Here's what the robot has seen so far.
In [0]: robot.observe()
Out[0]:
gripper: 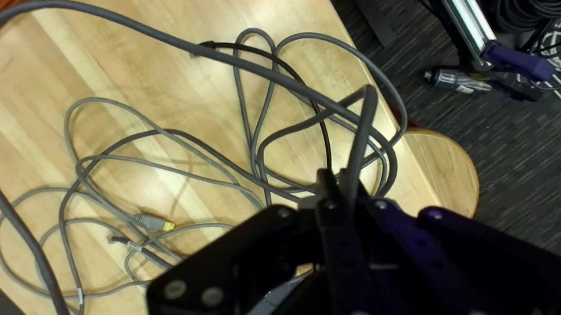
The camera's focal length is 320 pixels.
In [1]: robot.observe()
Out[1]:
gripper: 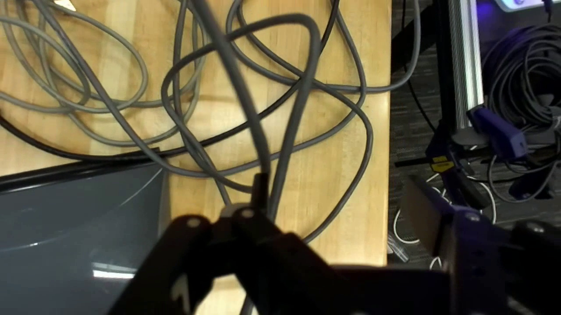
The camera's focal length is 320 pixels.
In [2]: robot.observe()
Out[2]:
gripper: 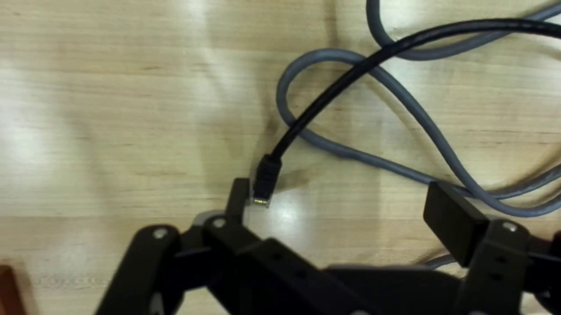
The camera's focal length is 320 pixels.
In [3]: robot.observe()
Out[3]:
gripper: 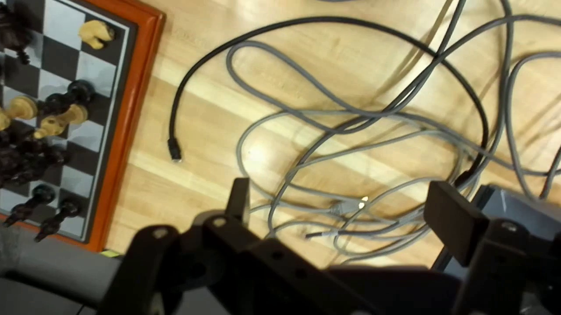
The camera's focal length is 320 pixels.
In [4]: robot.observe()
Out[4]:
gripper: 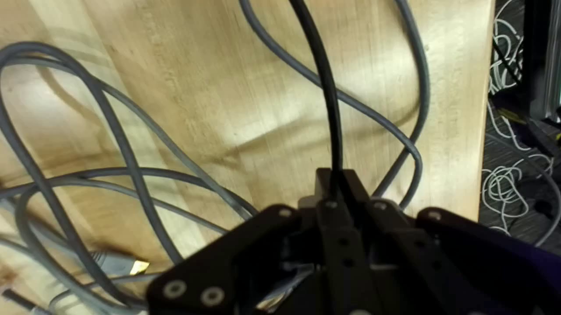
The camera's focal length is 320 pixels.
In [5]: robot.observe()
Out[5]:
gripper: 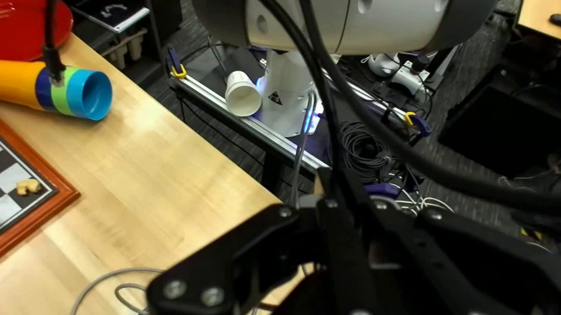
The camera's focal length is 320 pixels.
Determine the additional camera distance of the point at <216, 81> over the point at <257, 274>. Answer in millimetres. 707 mm.
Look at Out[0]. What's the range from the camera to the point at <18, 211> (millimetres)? 423 mm.
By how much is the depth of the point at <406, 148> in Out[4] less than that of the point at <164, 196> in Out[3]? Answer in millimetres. 179 mm.
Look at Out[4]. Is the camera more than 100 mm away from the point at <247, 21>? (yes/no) Yes.
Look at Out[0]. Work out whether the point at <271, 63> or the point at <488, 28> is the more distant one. The point at <488, 28>.
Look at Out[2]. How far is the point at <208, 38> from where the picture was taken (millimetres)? 162 mm.
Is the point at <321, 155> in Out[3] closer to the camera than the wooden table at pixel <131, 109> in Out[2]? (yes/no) No.
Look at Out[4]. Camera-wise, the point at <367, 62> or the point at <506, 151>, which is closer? The point at <367, 62>.
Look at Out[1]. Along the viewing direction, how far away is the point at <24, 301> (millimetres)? 268 mm.
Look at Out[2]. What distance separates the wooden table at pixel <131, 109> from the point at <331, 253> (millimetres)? 148 mm.
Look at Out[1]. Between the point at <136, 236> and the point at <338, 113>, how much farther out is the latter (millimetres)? 46 mm.
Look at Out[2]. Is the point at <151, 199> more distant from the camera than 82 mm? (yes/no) Yes.
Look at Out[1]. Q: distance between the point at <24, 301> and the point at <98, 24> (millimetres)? 248 mm.
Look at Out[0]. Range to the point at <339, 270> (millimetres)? 83 mm.
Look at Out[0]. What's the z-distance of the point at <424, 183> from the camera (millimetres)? 404 mm.
